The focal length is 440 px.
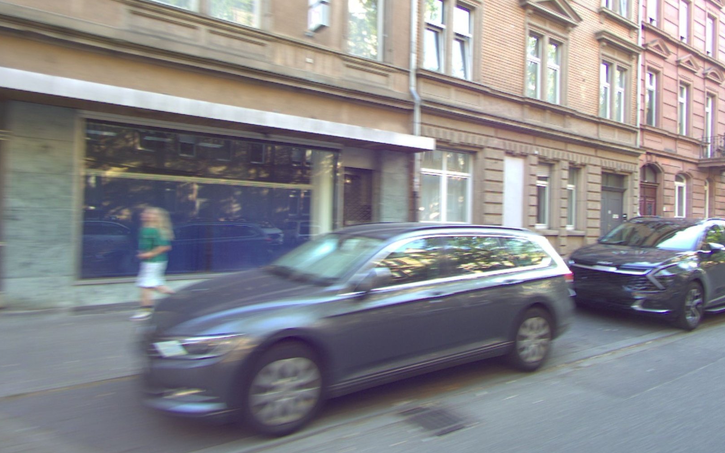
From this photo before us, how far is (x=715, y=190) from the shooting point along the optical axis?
2146cm

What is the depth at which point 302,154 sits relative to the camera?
13.4 m

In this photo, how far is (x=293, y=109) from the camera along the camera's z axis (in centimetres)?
889

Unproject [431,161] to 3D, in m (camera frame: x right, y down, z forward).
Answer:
(1.85, -1.67, 11.91)

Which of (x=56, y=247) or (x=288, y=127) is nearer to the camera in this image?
(x=56, y=247)

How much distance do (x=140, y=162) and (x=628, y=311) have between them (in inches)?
458

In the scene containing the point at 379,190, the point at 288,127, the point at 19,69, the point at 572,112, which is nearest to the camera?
the point at 19,69

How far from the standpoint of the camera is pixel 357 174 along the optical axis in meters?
11.7

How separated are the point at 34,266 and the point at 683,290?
9.63m

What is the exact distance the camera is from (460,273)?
14.1ft

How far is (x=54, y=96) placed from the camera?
6.36 metres

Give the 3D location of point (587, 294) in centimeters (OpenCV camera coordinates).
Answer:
(354, 102, 710)

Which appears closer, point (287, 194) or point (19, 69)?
point (19, 69)

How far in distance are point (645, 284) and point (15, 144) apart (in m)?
9.46

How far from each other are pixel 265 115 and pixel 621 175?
47.5 ft

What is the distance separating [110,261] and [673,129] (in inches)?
839

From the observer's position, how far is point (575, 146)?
47.4 ft

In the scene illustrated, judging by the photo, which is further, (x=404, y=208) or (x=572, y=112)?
(x=572, y=112)

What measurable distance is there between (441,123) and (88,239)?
26.4ft

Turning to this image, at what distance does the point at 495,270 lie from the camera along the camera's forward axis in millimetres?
4561

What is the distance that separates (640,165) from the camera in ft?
58.7

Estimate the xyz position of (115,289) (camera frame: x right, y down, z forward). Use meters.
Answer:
(-4.05, 0.99, 7.20)

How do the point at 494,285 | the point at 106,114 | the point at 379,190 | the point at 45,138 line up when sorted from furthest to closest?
1. the point at 379,190
2. the point at 106,114
3. the point at 45,138
4. the point at 494,285
